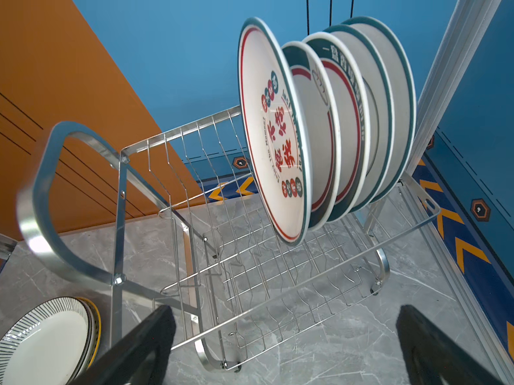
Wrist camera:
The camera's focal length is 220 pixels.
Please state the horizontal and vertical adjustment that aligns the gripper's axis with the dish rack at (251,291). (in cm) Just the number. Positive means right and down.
[-8.9, +32.0]
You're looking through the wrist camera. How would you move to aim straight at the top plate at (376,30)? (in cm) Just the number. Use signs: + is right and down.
[+6.7, -11.7]
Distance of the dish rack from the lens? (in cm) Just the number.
49.7
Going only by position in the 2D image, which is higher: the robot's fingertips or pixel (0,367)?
the robot's fingertips
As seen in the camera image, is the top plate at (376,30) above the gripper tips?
yes
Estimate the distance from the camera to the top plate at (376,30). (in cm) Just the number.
17.5
